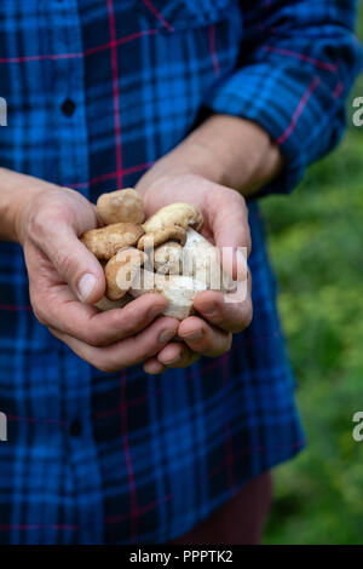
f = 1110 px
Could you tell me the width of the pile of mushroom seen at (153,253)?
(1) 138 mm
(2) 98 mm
2
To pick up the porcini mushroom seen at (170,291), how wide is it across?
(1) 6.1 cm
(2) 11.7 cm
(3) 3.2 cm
3
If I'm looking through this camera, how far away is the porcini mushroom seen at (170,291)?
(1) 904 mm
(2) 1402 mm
1
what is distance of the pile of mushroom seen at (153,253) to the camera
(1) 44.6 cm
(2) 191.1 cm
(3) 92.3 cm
3
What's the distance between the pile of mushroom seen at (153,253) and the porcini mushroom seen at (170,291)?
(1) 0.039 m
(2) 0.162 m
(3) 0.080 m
1
